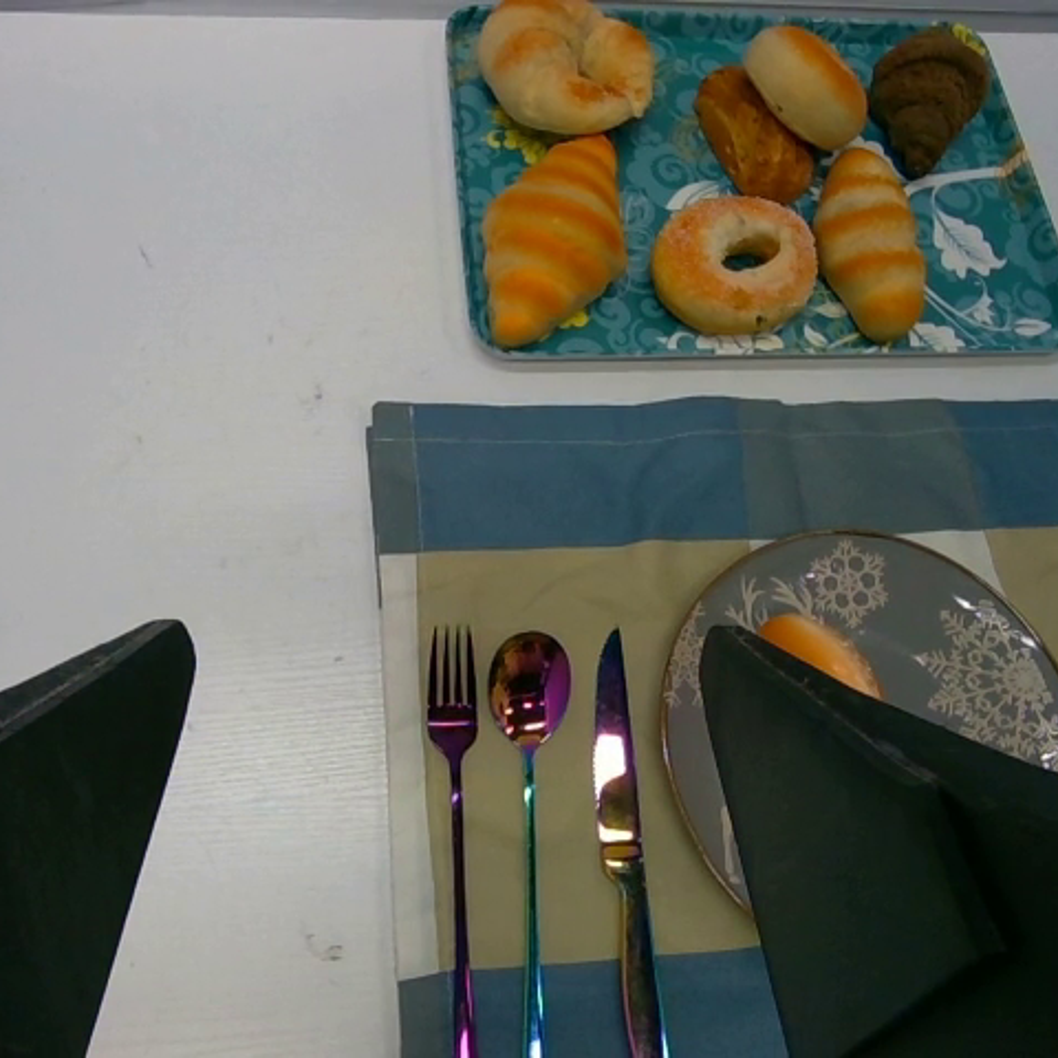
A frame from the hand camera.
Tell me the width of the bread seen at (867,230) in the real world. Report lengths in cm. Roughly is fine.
5

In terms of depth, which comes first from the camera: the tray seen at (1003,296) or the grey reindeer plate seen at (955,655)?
grey reindeer plate

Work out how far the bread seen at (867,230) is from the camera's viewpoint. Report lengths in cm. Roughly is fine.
49

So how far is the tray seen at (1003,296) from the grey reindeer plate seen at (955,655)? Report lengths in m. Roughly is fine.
0.24

